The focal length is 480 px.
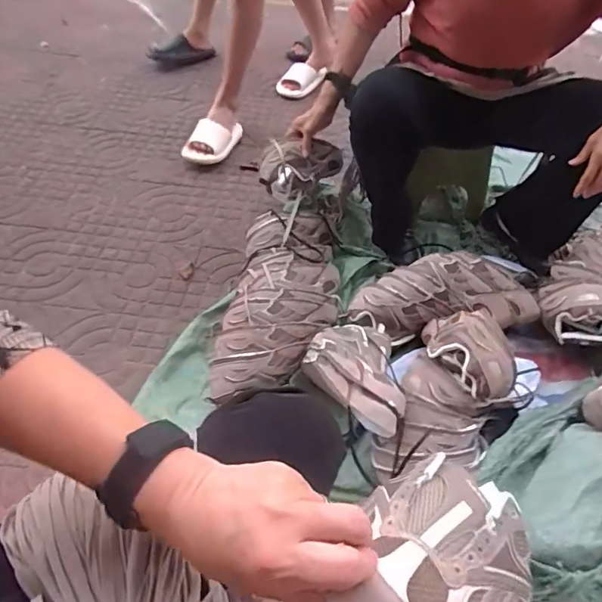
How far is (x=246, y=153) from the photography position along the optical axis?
5.134 ft

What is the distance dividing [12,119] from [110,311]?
986 millimetres

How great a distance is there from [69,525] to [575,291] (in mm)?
1025

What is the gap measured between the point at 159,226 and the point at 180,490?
1.15 meters

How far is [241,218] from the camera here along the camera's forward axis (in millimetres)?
1410

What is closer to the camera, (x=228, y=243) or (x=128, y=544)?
(x=128, y=544)

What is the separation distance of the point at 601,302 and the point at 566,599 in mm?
591

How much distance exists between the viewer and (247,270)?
105.7 centimetres

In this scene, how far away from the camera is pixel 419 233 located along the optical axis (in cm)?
141.3

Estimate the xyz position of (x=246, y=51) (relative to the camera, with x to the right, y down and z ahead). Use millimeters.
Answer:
(-154, -712, 1376)

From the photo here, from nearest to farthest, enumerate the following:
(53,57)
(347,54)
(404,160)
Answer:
(404,160), (347,54), (53,57)

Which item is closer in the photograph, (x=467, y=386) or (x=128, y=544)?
(x=128, y=544)

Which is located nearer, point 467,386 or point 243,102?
point 467,386

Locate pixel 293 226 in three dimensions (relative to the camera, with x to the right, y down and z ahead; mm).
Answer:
(-17, -177, 1149)

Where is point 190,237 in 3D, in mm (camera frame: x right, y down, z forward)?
(-300, -172, 1318)

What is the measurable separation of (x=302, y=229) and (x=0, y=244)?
0.80m

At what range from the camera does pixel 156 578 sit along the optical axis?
1.134ft

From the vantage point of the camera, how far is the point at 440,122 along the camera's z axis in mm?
1208

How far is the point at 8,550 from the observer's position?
0.38 meters

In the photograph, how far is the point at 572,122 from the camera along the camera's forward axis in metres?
1.22

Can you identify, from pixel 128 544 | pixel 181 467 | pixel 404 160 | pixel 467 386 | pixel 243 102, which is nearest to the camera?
pixel 181 467

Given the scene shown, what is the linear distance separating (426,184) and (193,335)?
0.72 meters

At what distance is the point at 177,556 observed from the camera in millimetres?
355
